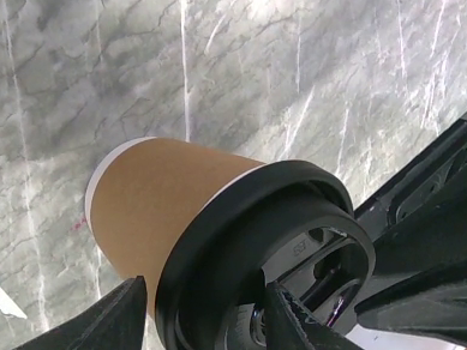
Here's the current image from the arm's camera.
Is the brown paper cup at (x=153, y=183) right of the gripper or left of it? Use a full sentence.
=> In the photo, the brown paper cup at (x=153, y=183) is found to the left of the gripper.
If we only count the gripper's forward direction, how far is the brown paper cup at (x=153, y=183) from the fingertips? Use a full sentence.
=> In the pointing direction, the distance still to close between the jaws and the brown paper cup at (x=153, y=183) is 4.3 cm.
